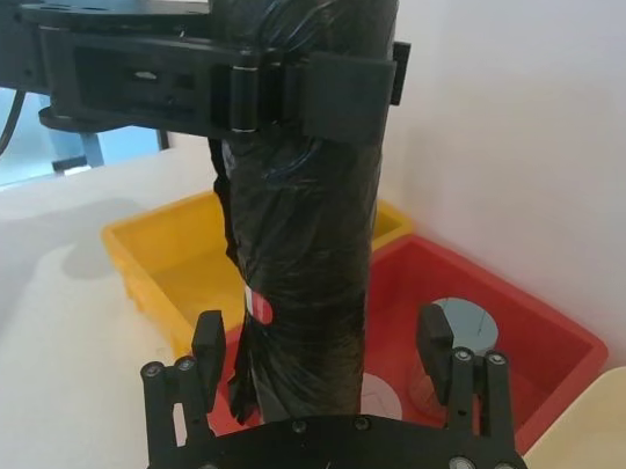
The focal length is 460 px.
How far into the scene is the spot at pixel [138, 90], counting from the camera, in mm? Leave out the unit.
100

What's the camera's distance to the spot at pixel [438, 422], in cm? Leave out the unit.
33.8

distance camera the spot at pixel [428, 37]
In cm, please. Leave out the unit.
37.7

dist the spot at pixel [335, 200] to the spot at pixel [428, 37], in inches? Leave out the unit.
12.1

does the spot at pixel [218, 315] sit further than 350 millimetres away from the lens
Nope.

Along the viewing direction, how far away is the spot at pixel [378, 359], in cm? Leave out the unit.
38.3

